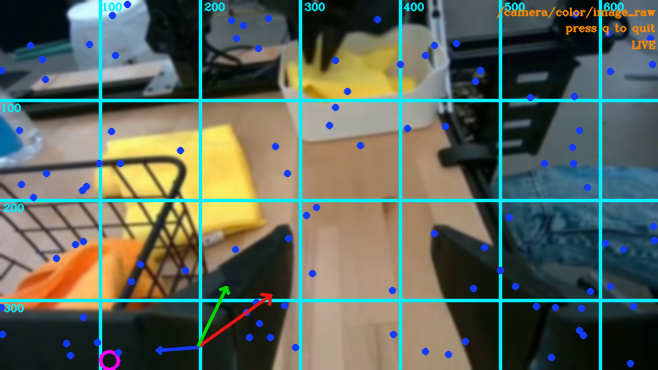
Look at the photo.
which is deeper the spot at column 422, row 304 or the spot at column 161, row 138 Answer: spot at column 161, row 138
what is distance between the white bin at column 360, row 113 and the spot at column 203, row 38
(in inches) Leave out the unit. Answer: 11
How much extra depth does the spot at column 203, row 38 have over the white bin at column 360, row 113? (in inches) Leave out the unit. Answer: 4
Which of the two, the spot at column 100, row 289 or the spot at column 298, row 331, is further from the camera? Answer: spot at column 298, row 331
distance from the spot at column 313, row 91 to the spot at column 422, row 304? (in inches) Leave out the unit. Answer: 11
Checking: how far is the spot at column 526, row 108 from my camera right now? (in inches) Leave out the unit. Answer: 22
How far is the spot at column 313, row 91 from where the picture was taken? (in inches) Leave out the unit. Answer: 16
